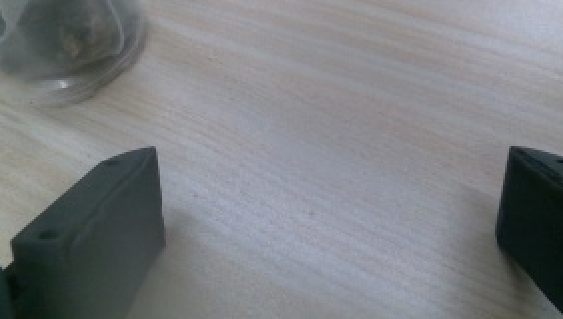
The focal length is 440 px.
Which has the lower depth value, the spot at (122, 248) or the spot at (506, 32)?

the spot at (122, 248)

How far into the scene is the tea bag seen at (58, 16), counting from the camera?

11.9 cm

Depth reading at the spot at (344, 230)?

10.7 cm

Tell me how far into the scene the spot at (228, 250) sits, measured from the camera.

10.5 cm

